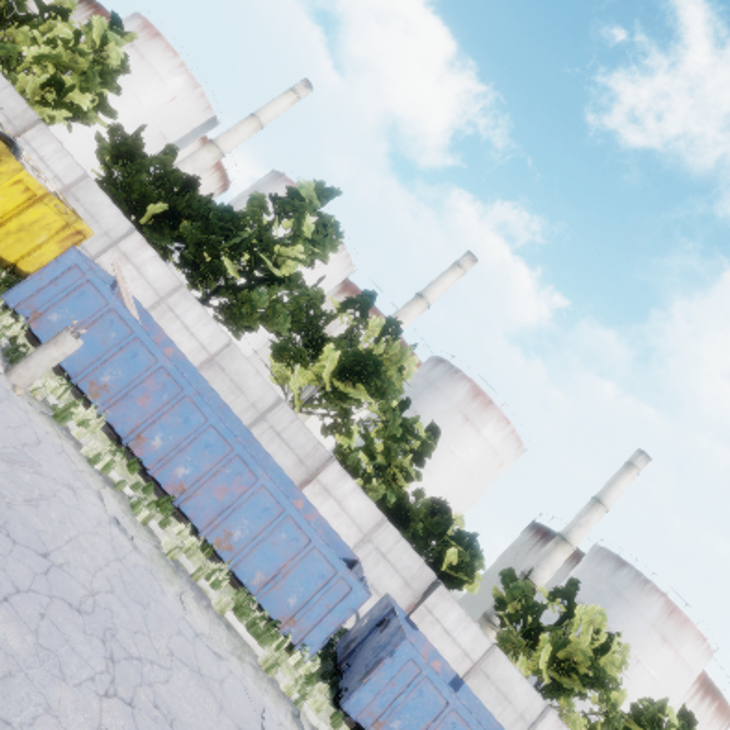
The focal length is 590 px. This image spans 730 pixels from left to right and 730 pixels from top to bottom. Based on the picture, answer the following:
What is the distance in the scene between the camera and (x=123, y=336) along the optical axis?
1573 cm

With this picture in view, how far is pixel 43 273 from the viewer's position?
1572 centimetres

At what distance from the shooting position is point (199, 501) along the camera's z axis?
15408 mm

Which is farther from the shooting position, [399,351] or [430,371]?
[430,371]

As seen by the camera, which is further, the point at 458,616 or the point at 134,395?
the point at 458,616

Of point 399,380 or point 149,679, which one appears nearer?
point 149,679

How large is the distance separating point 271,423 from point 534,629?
14911 mm

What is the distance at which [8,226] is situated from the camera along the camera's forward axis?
17.2 meters

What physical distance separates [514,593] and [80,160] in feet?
173

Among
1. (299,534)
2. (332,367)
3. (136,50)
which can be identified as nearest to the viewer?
(299,534)

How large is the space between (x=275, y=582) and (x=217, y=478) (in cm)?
286

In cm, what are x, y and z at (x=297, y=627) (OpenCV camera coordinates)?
(-155, 615, 1524)

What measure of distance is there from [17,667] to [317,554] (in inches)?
354

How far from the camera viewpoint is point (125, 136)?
26.9 m

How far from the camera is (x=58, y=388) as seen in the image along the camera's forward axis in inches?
584

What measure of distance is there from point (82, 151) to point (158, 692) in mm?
57430

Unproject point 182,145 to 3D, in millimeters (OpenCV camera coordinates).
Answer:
(-19134, -23458, 61848)

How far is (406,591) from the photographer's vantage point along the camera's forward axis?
73.2ft

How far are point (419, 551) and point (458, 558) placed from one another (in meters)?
2.25

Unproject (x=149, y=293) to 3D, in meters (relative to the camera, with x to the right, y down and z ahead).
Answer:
(-8.07, -2.84, 22.89)

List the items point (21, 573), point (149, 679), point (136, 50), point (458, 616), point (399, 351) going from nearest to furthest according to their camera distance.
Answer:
1. point (21, 573)
2. point (149, 679)
3. point (458, 616)
4. point (399, 351)
5. point (136, 50)

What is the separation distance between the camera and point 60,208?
17.8 meters

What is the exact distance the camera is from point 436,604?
22.1m
